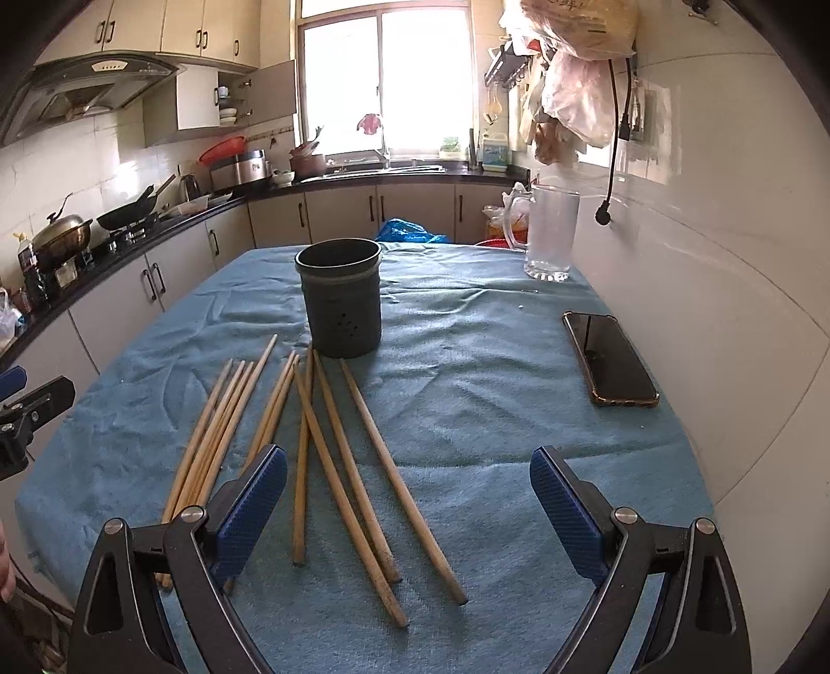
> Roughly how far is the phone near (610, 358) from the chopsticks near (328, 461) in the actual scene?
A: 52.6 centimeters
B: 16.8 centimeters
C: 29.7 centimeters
C
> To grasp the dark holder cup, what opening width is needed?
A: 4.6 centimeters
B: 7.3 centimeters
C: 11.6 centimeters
B
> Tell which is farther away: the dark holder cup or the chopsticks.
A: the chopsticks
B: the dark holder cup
B
